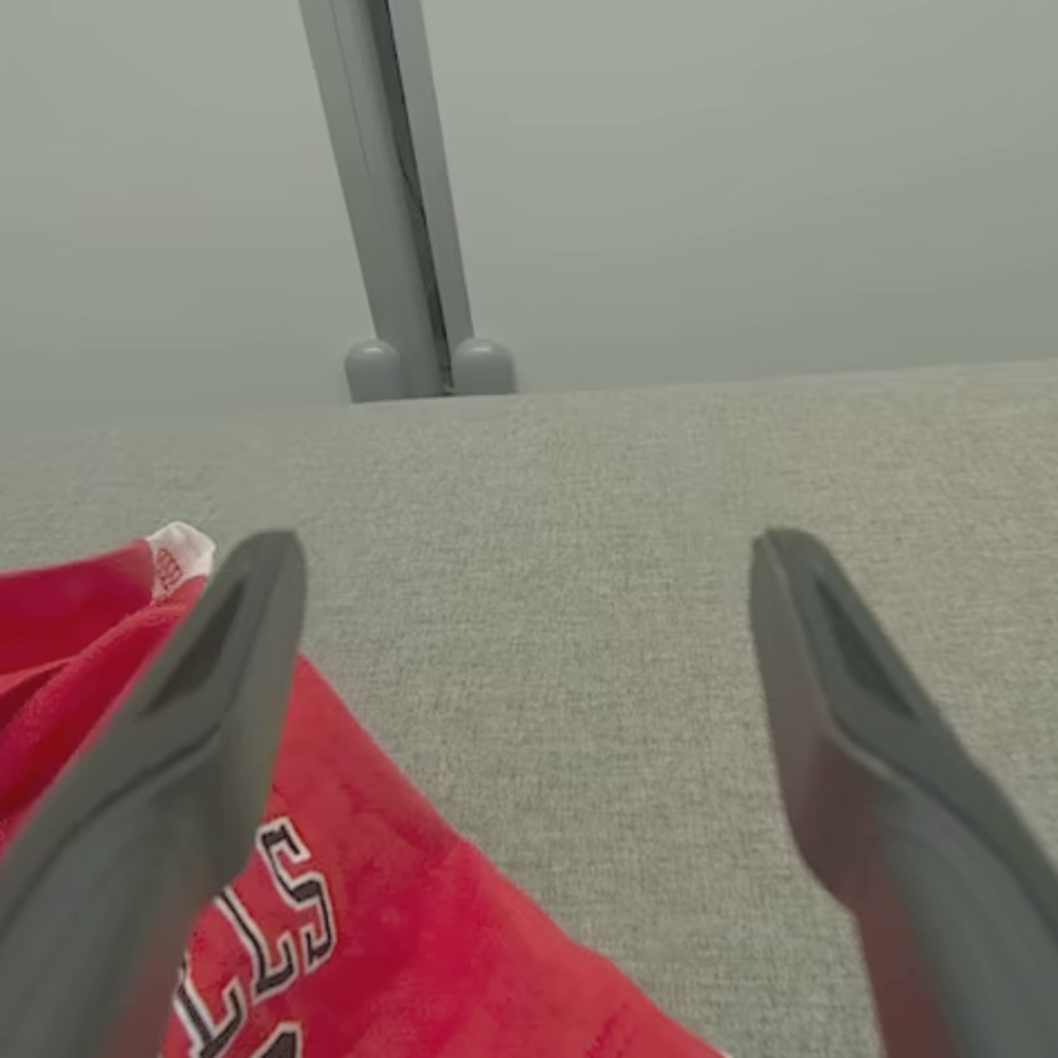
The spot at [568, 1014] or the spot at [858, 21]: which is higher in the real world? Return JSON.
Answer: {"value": "spot at [858, 21]"}
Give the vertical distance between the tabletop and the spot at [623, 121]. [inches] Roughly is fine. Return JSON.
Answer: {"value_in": 1}
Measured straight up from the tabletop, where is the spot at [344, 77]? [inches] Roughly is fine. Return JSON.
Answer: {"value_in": 2}
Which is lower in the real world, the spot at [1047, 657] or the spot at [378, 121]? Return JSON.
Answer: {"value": "spot at [1047, 657]"}
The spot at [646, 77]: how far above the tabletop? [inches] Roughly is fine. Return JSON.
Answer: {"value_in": 2}
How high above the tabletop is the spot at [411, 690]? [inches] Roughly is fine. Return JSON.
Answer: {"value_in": 0}
